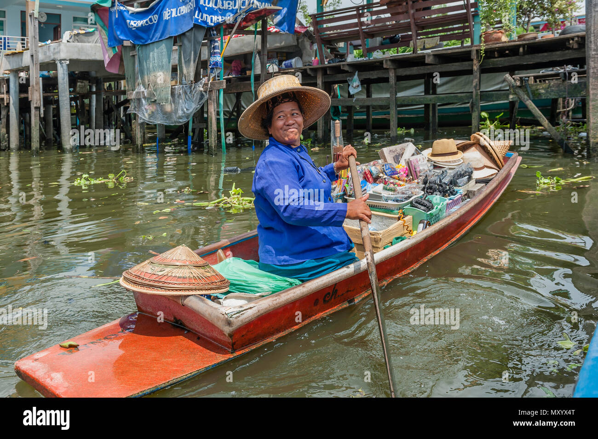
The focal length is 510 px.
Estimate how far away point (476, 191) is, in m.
6.18
